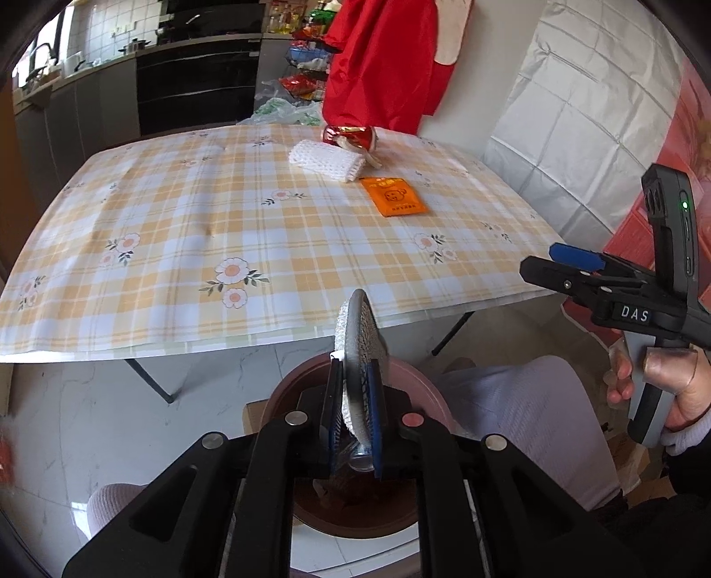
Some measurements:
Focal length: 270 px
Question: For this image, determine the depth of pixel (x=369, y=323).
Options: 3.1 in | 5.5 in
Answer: 5.5 in

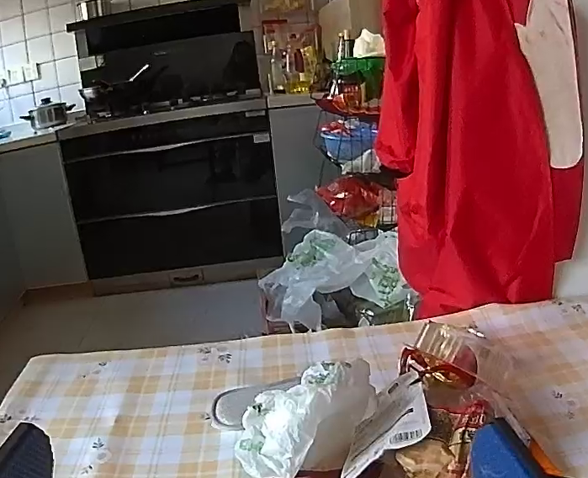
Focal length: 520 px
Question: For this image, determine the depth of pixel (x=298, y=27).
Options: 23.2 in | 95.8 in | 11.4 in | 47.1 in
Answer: 95.8 in

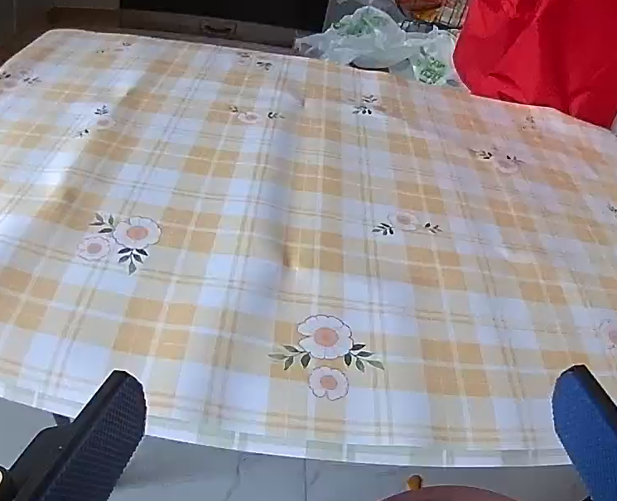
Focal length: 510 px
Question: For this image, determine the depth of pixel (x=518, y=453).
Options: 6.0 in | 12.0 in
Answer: 12.0 in

